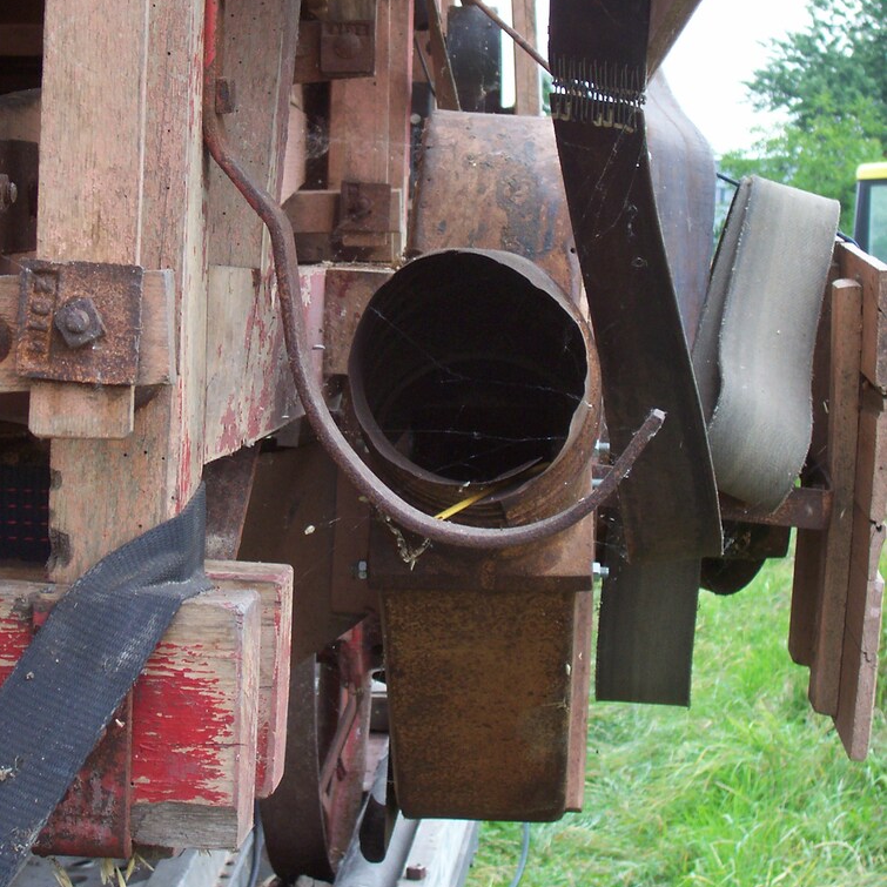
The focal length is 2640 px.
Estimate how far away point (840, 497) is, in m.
2.168
